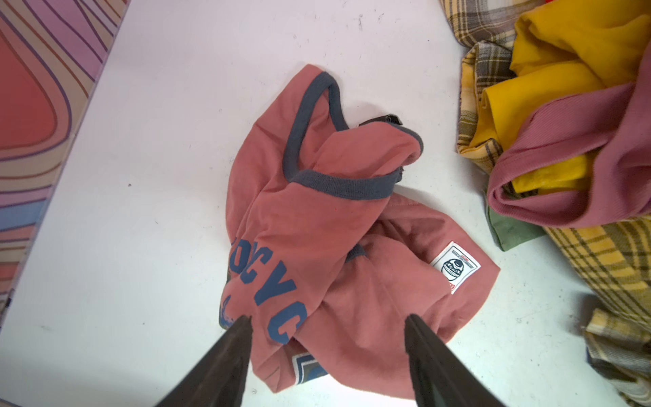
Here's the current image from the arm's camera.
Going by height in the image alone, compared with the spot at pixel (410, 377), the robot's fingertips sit higher.
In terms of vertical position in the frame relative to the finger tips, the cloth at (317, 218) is further up.
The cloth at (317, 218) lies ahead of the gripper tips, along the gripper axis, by 96 mm.
